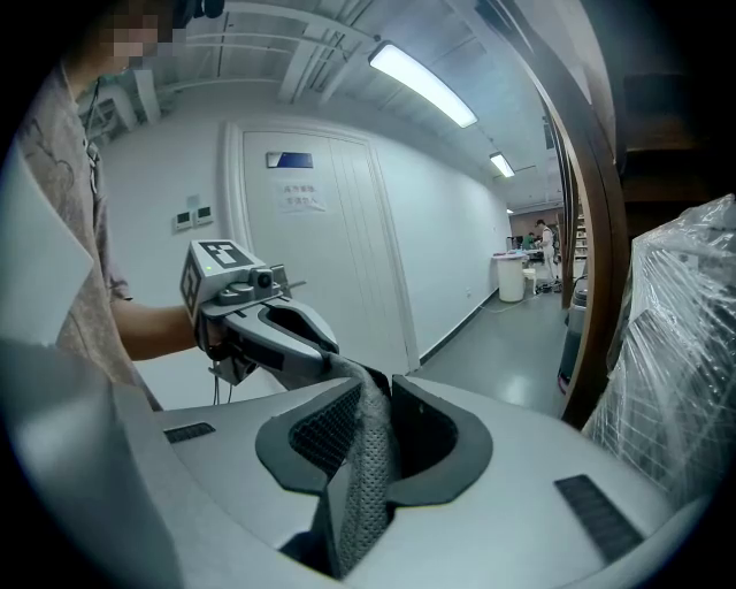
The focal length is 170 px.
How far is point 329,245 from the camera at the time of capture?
1.009 m

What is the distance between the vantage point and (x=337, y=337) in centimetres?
106.3

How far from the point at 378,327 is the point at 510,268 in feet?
7.578

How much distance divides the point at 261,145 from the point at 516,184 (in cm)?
477.0

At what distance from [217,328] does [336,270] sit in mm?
938

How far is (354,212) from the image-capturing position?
1098 mm

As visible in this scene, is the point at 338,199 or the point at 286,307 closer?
the point at 286,307

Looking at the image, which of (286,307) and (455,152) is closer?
(286,307)

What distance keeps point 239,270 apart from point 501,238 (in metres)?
4.177

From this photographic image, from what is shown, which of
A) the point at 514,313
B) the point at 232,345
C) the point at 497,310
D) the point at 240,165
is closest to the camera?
the point at 232,345

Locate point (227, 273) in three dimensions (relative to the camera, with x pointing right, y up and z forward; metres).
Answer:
(-0.142, 0.019, 0.137)

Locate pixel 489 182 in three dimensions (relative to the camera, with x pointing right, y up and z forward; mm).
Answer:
(2295, 2217, 2768)

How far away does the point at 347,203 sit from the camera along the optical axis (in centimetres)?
106.7

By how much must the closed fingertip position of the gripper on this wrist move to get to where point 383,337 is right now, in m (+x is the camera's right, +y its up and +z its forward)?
(0.071, -0.287, 1.171)

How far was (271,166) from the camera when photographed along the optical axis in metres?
0.775

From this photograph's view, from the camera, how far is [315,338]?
158mm

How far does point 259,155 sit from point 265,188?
0.221 m

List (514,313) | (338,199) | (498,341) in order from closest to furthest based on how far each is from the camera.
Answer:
(338,199) < (498,341) < (514,313)

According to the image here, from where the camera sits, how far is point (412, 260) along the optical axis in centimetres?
144.6

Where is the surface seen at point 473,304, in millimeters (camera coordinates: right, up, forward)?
(1346, -162, 2196)

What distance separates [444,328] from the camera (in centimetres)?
176.9

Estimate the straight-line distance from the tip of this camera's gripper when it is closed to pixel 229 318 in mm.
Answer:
125

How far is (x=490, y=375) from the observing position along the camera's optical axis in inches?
45.34

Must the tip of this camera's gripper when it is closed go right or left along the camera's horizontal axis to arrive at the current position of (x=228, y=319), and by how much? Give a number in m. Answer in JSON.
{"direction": "left", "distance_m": 0.120}

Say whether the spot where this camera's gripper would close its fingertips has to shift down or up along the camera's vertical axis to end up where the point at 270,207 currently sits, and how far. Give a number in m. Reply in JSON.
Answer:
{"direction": "up", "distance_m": 0.512}

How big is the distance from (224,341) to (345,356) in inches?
40.96

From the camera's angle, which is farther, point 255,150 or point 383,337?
point 383,337
